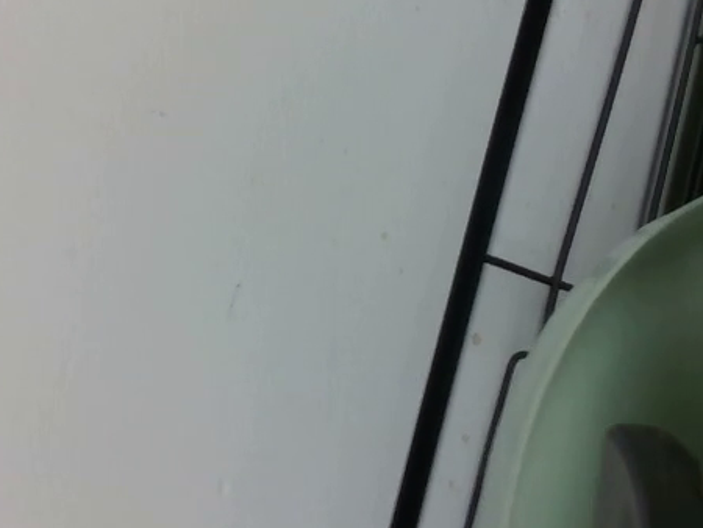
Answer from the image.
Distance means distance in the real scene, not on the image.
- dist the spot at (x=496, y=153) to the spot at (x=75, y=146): 17.3 centimetres
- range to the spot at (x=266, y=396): 33.3 centimetres
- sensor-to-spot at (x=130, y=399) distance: 30.5 centimetres
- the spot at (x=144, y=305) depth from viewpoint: 30.5 centimetres
